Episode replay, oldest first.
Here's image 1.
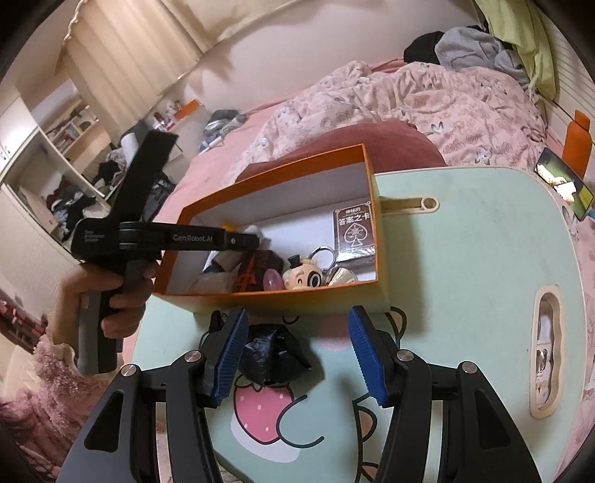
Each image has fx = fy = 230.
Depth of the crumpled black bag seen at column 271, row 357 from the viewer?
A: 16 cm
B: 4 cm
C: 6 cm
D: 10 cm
A

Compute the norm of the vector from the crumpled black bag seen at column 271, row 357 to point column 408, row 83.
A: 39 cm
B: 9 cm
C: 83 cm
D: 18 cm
C

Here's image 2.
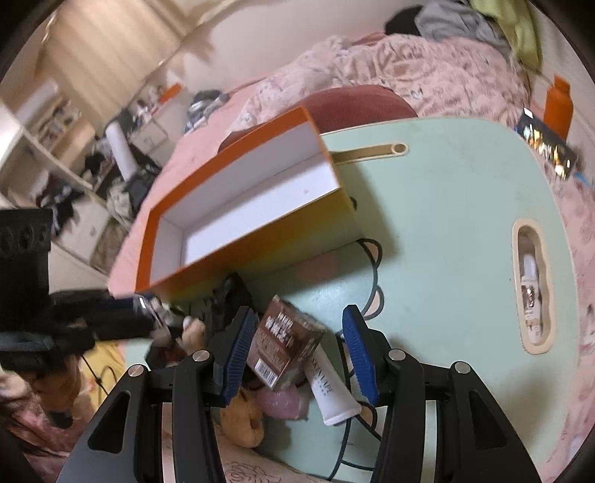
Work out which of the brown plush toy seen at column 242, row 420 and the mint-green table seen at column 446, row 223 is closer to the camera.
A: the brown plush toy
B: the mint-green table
A

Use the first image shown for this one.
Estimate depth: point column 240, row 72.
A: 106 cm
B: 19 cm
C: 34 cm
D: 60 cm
A

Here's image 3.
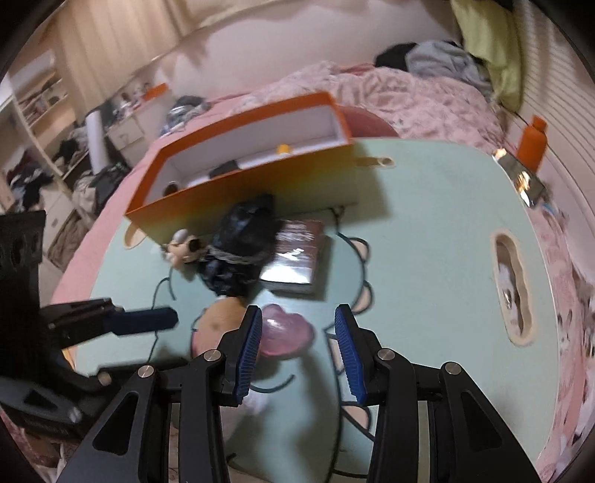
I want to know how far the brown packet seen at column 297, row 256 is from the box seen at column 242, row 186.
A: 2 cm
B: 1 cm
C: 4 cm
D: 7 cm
D

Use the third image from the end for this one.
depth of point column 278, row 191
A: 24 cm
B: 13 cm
A

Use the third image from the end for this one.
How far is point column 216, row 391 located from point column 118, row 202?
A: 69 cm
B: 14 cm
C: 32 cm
B

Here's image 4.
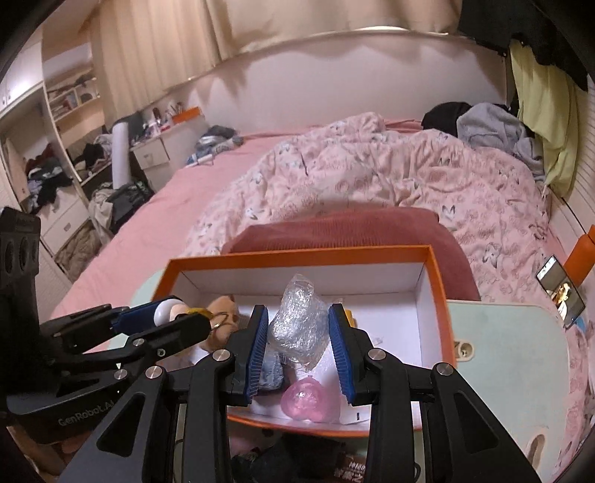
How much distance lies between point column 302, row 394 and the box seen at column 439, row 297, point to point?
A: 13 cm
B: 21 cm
A

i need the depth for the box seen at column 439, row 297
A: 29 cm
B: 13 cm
B

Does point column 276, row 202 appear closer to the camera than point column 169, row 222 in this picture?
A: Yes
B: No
A

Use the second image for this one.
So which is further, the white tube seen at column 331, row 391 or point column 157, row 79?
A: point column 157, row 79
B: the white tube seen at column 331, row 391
A

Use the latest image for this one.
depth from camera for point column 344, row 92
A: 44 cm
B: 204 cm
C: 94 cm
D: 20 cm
C

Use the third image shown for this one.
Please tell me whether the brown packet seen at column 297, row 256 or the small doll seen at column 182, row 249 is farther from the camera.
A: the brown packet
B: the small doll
B

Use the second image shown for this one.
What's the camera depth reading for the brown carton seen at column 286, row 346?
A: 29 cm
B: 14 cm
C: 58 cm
B

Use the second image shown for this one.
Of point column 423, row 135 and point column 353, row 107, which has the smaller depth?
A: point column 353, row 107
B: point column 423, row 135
B

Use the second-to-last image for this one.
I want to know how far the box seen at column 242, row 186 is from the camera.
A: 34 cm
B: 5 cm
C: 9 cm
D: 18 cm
D

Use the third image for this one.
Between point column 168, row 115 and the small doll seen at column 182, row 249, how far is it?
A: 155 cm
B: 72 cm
A

